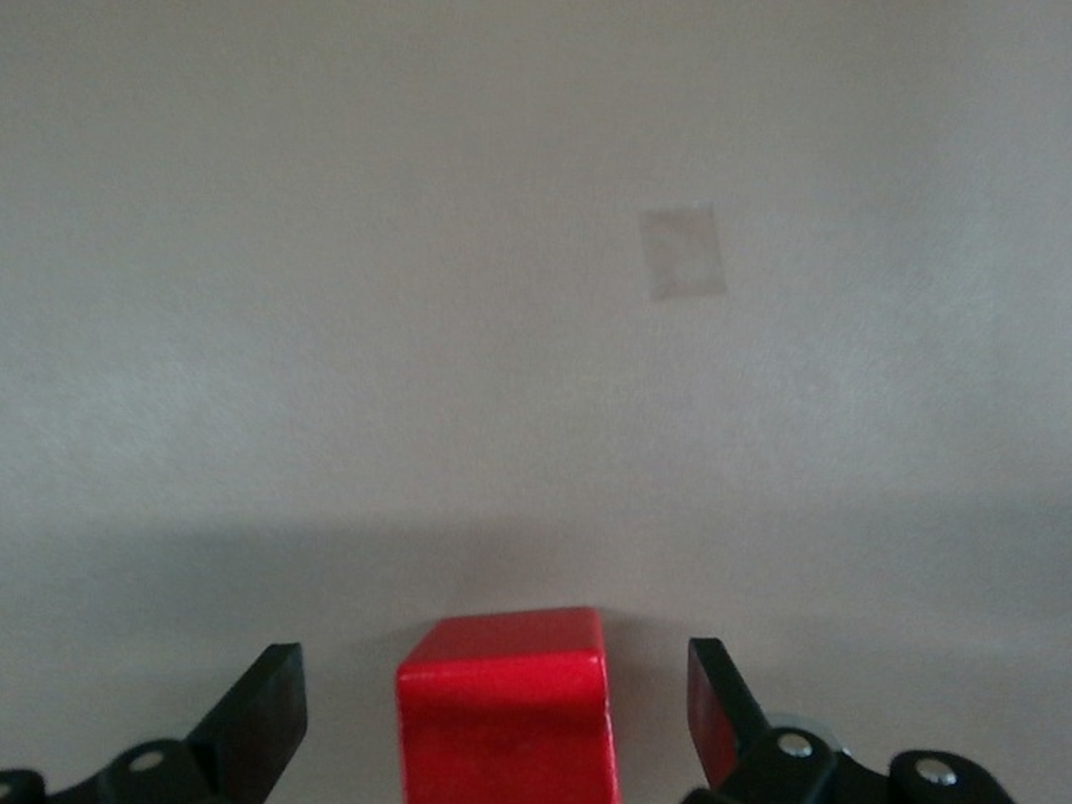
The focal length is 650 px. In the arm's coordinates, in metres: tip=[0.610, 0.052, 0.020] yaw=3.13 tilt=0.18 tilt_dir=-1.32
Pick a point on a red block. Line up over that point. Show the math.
Red block: at (508, 706)
Where the gripper would land: (500, 654)
Gap right in the image ≈ 0.003 m
Gap up in the image ≈ -0.008 m
Image right, in the arm's axes = (cos(yaw), sin(yaw)) = (cos(3.13), sin(3.13)) = (-1.000, 0.012)
Image up, in the arm's axes = (-sin(yaw), cos(yaw)) = (-0.012, -1.000)
Move = gap right × image right + gap up × image up = 0.003 × (-1.000, 0.012) + (-0.008) × (-0.012, -1.000) = (-0.003, 0.008) m
Target = tip + move = (0.610, 0.052) + (-0.003, 0.008) = (0.607, 0.060) m
Distance to move = √((-0.003)² + 0.008²) = 0.009 m
Lined up before the move (within 0.02 m)? 0.009 < 0.02, so yes
